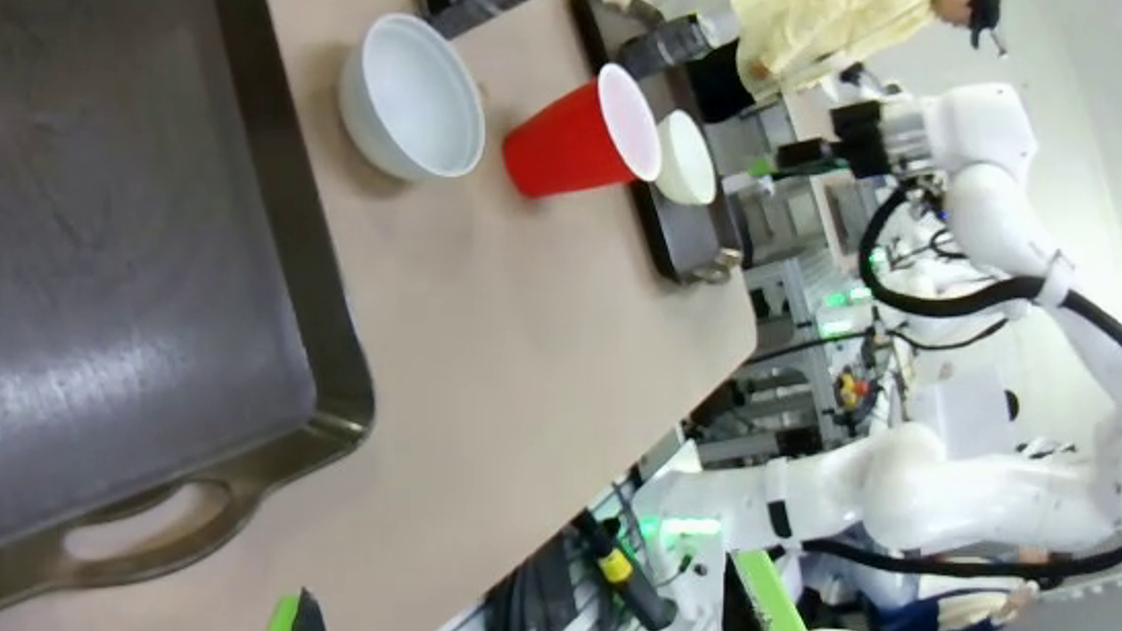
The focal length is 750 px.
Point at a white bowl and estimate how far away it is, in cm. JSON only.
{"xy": [407, 99], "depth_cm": 48.6}
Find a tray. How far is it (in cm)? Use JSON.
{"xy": [93, 319], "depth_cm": 30.0}
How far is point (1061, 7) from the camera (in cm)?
341.2
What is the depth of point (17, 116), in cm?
28.0
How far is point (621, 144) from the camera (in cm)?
53.6
